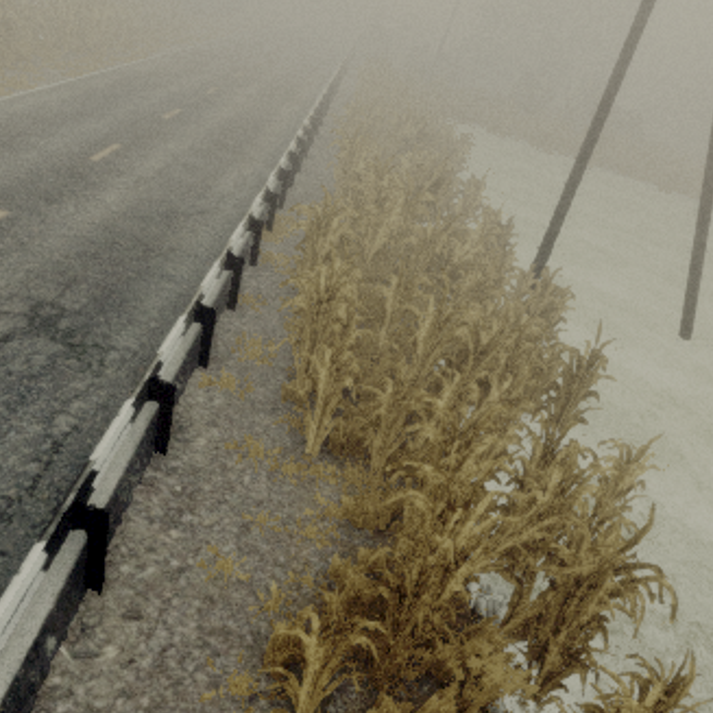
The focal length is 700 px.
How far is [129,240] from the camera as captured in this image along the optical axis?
11953mm

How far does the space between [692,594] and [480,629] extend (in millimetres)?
3803

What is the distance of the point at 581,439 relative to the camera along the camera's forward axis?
11.4m

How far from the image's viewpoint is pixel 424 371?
9.49 metres

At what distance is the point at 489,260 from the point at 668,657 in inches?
332

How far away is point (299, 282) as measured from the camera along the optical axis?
904 cm

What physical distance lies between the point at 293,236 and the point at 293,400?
6.67m

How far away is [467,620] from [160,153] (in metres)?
14.0

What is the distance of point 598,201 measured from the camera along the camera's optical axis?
3255 cm

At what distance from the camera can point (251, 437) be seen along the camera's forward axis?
8016 millimetres

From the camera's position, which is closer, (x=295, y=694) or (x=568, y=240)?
(x=295, y=694)

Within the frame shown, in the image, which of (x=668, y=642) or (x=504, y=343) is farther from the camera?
(x=504, y=343)

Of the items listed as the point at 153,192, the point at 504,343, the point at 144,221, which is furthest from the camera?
the point at 153,192

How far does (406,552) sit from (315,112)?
20959mm

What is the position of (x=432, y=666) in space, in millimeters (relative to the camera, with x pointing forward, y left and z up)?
(5802, -649, -2642)

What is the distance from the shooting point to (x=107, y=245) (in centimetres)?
1154

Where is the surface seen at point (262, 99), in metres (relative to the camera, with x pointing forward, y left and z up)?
(27.77, 3.64, 9.96)

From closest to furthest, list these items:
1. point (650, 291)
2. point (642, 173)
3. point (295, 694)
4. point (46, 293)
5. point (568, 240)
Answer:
point (295, 694), point (46, 293), point (650, 291), point (568, 240), point (642, 173)

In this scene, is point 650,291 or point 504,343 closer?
point 504,343

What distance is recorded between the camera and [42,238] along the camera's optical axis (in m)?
11.1

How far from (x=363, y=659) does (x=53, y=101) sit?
724 inches

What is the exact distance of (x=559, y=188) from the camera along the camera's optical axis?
33.0 metres
